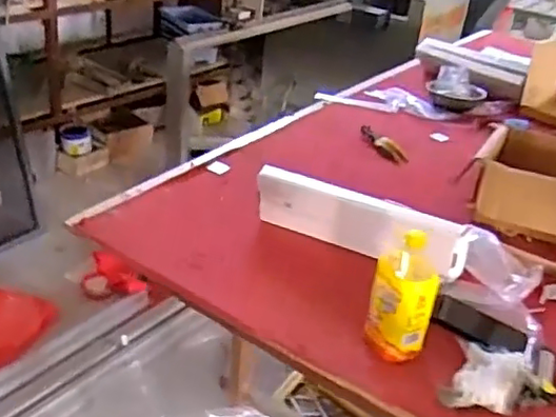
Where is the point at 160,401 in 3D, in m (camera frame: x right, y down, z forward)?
(-0.354, 0.582, 1.974)

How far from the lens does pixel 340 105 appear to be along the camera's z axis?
2.06 meters

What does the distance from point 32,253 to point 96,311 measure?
1.056 feet

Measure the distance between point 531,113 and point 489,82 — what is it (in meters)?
0.17

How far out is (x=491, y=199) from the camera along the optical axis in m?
1.45

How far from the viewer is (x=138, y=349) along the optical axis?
2159mm

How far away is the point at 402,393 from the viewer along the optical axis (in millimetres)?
1085

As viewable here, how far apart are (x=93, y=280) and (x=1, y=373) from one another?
42.7 centimetres

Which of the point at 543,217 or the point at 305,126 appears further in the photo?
the point at 305,126

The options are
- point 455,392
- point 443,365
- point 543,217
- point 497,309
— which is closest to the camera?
point 455,392

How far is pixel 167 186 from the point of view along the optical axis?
1.50m

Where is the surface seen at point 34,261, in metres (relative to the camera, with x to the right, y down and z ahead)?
(-0.861, 0.188, 2.308)

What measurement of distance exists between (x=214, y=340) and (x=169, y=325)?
0.17 m

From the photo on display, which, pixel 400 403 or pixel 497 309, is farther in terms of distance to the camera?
pixel 497 309

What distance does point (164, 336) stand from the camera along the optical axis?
7.187 ft

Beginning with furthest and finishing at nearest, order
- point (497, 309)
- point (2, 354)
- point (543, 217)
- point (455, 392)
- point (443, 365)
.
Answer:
point (2, 354)
point (543, 217)
point (497, 309)
point (443, 365)
point (455, 392)

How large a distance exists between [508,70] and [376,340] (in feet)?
4.94

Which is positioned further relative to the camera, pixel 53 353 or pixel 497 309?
pixel 53 353

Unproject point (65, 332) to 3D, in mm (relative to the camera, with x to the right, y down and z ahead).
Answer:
(-710, 414, 2188)

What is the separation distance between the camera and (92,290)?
227.0 cm

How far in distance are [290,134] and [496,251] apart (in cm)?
73.9

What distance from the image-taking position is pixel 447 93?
2.17 metres

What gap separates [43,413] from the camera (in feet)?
6.26
